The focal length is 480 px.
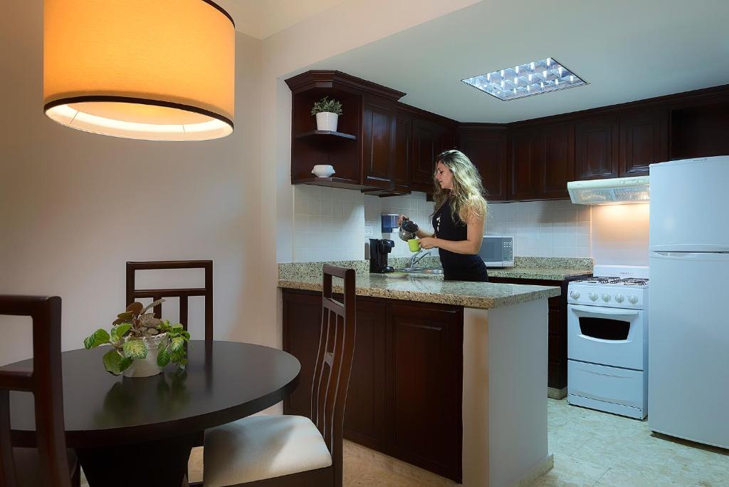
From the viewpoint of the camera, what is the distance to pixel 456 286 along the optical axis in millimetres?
2525

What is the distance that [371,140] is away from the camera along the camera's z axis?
3.33 m

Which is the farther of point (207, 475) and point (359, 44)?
point (359, 44)

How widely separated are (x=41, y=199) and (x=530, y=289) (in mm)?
2374

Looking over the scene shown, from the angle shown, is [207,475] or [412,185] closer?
[207,475]

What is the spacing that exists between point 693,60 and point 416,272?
231 cm

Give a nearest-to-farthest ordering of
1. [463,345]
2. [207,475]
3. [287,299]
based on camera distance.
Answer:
[207,475] < [463,345] < [287,299]

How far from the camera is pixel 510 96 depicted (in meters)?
3.67

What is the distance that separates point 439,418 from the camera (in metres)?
2.25

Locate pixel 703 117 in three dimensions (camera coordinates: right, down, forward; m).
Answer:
(2.58, -0.96, 3.68)

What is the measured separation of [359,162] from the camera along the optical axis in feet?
10.7

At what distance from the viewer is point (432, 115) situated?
415 cm

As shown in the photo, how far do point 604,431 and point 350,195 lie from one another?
7.61ft

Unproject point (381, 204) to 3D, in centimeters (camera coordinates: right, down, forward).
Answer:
(15, -33, 411)

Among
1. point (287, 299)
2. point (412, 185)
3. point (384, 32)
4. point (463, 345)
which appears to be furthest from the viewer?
point (412, 185)

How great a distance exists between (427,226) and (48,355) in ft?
13.0

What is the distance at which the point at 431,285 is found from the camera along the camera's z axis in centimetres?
260

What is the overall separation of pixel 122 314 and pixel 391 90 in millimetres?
2505

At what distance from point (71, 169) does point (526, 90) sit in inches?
117

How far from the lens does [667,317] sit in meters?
2.92

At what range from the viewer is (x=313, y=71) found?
120 inches

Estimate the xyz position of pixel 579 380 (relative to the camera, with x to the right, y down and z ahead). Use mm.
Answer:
(1588, 1008, 3562)

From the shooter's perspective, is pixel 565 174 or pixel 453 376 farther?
pixel 565 174
